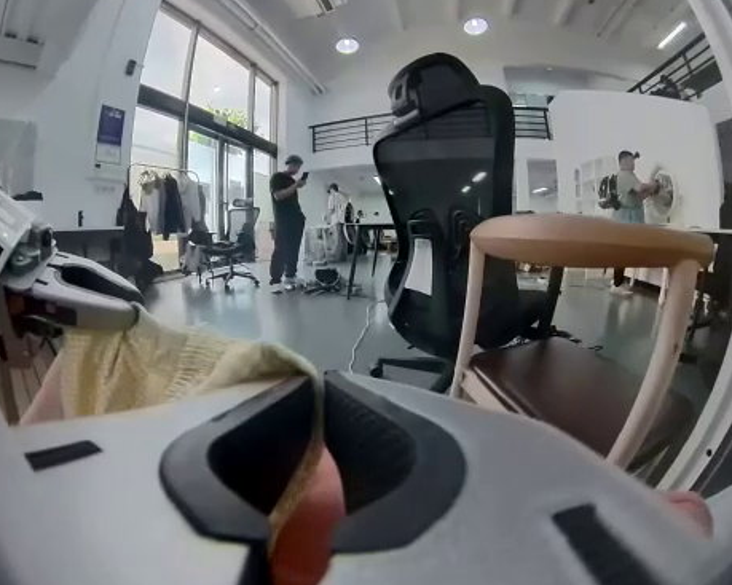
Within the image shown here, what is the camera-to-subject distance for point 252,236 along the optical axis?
9.575 feet

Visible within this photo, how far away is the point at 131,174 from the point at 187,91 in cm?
186.4

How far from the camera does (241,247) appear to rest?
2.70 metres

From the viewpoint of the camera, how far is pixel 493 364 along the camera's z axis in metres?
0.49

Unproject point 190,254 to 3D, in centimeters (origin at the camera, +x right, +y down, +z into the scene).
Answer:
(-235.7, -46.1, 267.1)

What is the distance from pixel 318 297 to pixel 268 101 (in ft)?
17.48

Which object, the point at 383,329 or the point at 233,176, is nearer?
the point at 383,329

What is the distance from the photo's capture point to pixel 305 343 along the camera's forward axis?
1.44 meters

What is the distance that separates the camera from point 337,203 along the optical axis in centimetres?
475.9

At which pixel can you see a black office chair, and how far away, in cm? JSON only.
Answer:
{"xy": [450, 214], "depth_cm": 66.0}

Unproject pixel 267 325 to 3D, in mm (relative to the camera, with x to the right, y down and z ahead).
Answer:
(-710, 261, 1659)

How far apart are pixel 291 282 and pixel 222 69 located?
14.562ft

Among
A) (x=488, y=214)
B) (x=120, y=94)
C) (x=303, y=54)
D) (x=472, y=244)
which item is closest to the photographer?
(x=472, y=244)

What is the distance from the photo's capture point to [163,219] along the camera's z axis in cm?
211.9

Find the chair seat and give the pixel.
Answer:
(568, 396)

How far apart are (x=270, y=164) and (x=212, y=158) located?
175.8 cm

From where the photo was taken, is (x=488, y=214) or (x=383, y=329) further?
(x=383, y=329)

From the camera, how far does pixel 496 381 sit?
0.43m

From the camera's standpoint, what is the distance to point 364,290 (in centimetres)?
276.0
